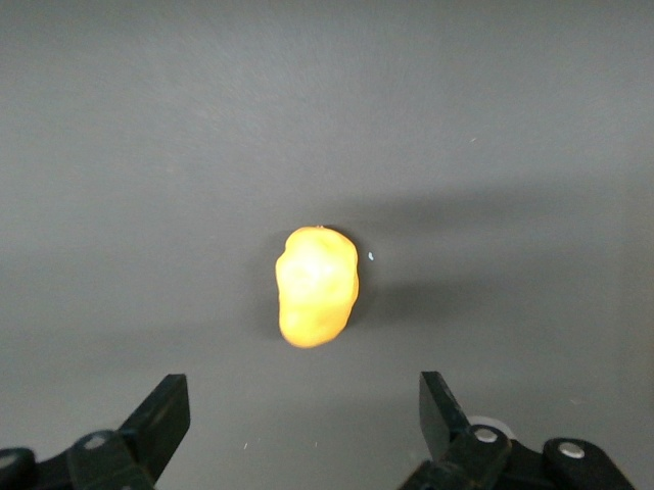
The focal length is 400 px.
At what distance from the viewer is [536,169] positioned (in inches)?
12.05

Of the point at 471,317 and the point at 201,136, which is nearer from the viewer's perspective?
the point at 201,136

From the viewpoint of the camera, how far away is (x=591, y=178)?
30.7cm

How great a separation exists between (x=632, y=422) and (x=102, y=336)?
48.0 cm

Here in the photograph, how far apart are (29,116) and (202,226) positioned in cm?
15.6

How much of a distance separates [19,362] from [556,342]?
476 mm

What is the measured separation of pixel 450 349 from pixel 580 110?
0.705 feet

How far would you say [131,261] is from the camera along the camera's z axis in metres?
0.330

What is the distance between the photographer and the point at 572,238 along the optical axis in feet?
1.043

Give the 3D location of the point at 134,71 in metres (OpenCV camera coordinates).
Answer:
(-0.148, -0.134, 0.296)

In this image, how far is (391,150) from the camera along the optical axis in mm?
305

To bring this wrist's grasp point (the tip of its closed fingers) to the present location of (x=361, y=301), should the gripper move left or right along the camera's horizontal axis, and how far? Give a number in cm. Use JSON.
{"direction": "right", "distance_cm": 3.7}

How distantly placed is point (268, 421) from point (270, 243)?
16.8cm

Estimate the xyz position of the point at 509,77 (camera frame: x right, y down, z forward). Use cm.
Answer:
(13.3, -12.8, 29.1)

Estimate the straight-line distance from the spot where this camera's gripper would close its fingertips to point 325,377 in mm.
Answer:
195

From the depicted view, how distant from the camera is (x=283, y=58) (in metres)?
0.292

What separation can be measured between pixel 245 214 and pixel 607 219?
0.951ft

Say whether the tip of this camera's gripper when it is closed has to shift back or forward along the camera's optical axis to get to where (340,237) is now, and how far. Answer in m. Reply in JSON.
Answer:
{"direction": "forward", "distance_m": 0.131}

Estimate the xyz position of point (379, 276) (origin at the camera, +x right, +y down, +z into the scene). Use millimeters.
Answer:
(41, 22, 329)

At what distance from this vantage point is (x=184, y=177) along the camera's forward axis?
12.33 inches

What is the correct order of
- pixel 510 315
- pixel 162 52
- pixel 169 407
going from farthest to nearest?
pixel 510 315 > pixel 162 52 > pixel 169 407

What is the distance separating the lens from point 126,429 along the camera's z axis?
0.379 ft

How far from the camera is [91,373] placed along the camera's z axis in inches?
14.01

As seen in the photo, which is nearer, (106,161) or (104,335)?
(106,161)

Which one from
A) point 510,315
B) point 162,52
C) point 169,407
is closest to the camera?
point 169,407

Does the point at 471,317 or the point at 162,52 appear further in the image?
the point at 471,317

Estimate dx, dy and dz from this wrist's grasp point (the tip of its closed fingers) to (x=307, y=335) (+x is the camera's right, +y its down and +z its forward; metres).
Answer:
(-0.007, 0.001, 0.128)
